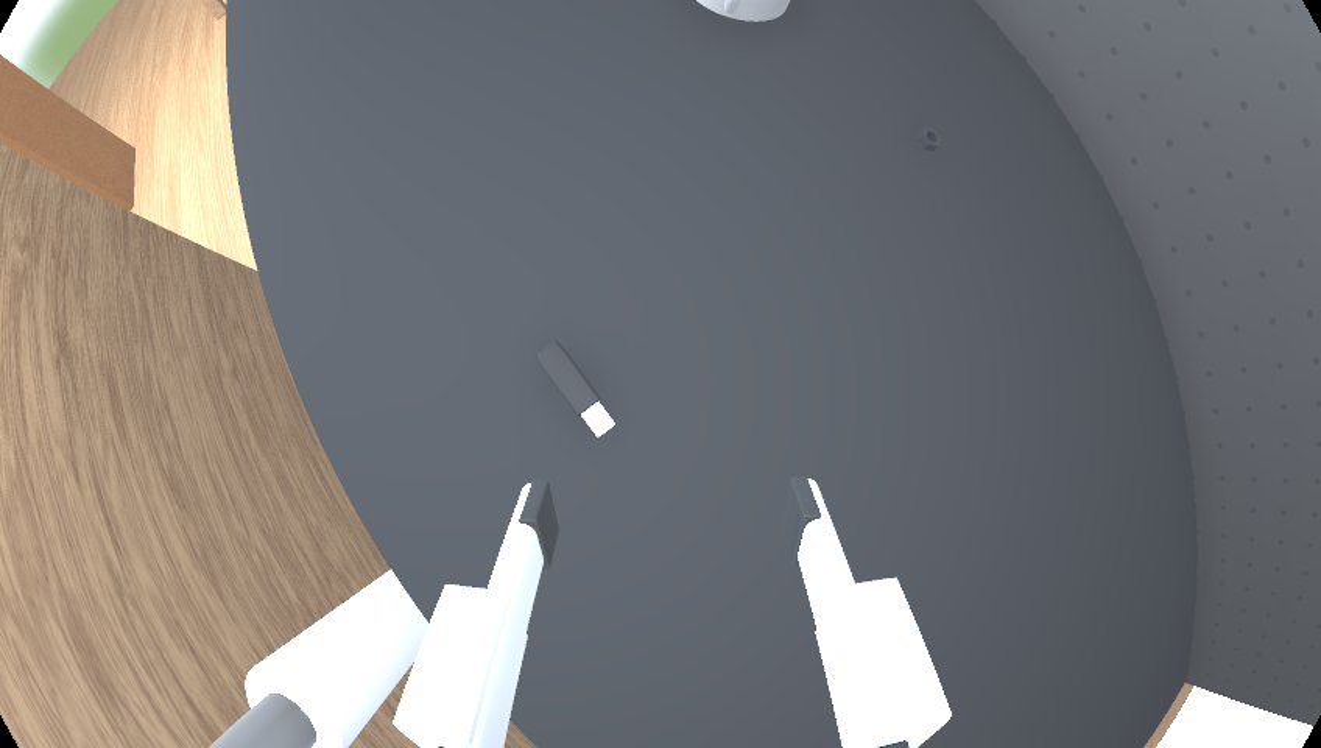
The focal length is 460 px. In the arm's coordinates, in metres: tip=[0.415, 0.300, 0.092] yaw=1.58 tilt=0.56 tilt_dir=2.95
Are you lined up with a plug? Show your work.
Plug: at (575, 387)
Where the gripper would land: (649, 476)
Gap right in the picture ≈ -0.039 m
Gap up in the picture ≈ 0.048 m
Picture right, in the arm's axes = (cos(yaw), sin(yaw)) = (cos(1.58), sin(1.58)) = (-0.009, 1.000)
Picture up, in the arm's axes = (-sin(yaw), cos(yaw)) = (-1.000, -0.009)
Move = gap right * picture right + gap up * picture up = -0.039 * (-0.009, 1.000) + 0.048 * (-1.000, -0.009) = (-0.048, -0.039) m
New position = tip + move = (0.415, 0.300) + (-0.048, -0.039) = (0.367, 0.261) m
Length of the move = sqrt((-0.048)^2 + (-0.039)^2) = 0.062 m
Lined up (within 0.02 m)? 0.062 >= 0.02, so no
